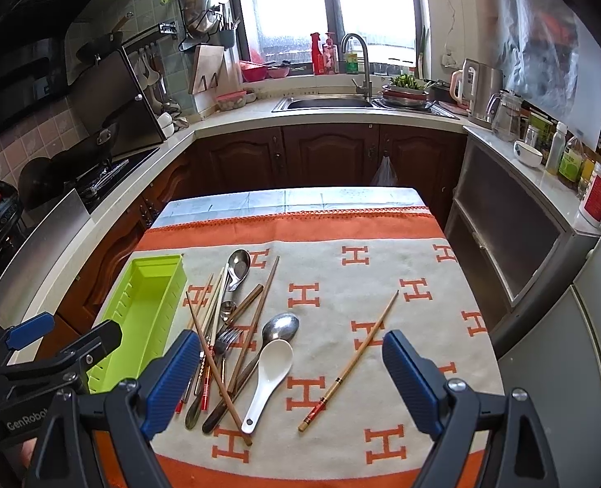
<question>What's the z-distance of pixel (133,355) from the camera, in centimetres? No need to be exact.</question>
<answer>30 centimetres.</answer>
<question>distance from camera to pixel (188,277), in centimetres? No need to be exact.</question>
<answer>41 centimetres.</answer>
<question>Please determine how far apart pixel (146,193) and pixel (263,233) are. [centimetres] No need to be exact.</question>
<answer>43 centimetres.</answer>
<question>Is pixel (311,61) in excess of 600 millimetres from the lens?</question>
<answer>Yes.</answer>
